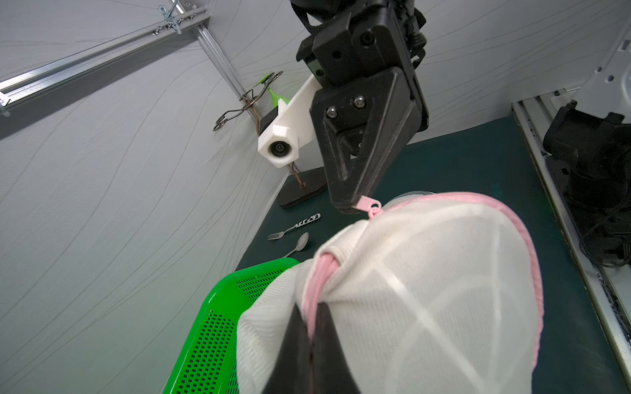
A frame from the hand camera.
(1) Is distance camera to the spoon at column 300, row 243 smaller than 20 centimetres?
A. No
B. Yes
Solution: A.
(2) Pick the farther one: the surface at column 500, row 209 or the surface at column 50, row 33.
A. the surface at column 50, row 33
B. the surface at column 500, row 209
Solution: A.
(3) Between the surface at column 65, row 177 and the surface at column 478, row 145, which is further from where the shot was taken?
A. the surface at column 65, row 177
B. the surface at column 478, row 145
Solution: B.
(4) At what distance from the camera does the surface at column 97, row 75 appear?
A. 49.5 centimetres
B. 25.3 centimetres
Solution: A.
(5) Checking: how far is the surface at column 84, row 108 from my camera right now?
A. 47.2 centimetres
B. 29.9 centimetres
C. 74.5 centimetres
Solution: A.
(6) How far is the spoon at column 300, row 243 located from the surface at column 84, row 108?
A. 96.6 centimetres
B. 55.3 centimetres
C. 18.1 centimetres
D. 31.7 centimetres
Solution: B.
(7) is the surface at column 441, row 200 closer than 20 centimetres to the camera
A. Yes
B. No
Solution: A.
